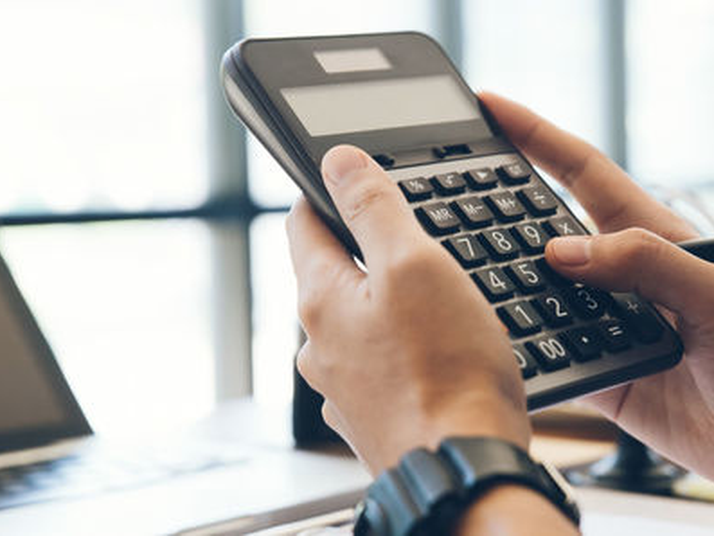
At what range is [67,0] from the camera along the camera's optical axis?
7.82 ft

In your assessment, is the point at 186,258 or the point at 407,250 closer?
the point at 407,250

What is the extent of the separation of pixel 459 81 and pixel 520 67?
8.84 ft

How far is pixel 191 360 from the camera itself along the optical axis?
268 cm

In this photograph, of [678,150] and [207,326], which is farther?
[678,150]

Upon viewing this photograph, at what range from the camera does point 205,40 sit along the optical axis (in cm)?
259

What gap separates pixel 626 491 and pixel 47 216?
1.67 meters

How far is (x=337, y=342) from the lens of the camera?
1.74 ft

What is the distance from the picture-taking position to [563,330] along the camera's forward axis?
1.98ft

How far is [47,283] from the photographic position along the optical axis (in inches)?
93.7

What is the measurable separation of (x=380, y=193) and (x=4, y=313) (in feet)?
1.27

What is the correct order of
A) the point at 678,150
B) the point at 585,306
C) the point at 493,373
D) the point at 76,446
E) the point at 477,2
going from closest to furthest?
the point at 493,373 < the point at 585,306 < the point at 76,446 < the point at 477,2 < the point at 678,150

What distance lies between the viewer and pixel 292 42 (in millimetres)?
696

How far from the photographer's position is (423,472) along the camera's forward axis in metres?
0.48

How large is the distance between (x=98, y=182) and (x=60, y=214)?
0.14m

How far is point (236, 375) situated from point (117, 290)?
337 millimetres

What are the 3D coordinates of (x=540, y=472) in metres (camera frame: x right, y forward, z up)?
(0.08, 0.50, -0.08)

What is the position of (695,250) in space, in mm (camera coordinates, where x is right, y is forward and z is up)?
(178, 639, 9)

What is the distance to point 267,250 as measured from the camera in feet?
9.11

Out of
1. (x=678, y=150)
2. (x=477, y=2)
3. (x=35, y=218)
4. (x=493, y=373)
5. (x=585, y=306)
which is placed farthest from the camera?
(x=678, y=150)

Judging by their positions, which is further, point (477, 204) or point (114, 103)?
point (114, 103)

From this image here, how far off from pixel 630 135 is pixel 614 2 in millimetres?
404

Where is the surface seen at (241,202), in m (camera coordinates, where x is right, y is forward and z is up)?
(-0.25, 2.67, 0.14)
